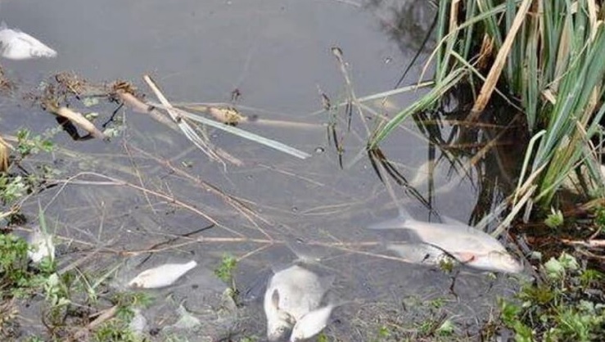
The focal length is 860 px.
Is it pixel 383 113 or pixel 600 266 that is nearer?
pixel 600 266

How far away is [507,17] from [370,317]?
4.80 feet

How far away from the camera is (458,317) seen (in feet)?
10.1

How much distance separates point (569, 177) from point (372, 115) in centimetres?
95

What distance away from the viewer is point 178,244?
132 inches

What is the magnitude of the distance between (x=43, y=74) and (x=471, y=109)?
2.03 metres

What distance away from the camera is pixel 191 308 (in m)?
3.10

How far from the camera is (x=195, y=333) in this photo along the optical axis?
2.99 m

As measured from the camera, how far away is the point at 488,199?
3.65 m

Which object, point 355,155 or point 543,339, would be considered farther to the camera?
point 355,155

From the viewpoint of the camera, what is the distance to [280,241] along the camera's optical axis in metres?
3.39

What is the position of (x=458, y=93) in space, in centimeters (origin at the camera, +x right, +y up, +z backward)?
(75, 37, -413)

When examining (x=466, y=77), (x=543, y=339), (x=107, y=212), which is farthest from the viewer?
(x=466, y=77)

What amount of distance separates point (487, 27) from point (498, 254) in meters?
1.14

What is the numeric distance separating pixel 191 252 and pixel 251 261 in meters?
0.24

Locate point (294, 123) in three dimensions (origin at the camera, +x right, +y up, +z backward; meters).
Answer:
(-0.04, 0.21, -3.93)

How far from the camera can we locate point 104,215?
11.3ft

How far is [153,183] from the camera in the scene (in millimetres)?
3596

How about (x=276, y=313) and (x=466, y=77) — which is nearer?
(x=276, y=313)

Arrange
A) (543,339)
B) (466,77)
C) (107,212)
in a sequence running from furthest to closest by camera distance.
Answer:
1. (466,77)
2. (107,212)
3. (543,339)

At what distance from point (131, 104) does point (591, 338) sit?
88.0 inches

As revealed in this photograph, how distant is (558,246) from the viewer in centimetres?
335

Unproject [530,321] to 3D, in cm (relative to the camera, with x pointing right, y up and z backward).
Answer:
(80, -52, -300)
